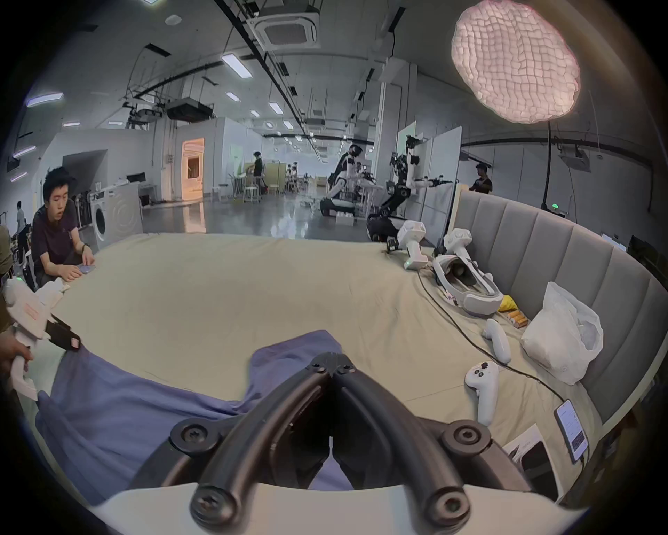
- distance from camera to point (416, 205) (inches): 132.5
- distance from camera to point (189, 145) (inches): 188.5
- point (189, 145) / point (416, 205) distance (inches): 293.4
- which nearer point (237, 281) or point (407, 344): point (407, 344)
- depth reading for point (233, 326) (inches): 14.2
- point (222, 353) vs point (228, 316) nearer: point (222, 353)
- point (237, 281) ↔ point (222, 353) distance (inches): 10.3
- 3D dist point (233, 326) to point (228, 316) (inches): 1.5
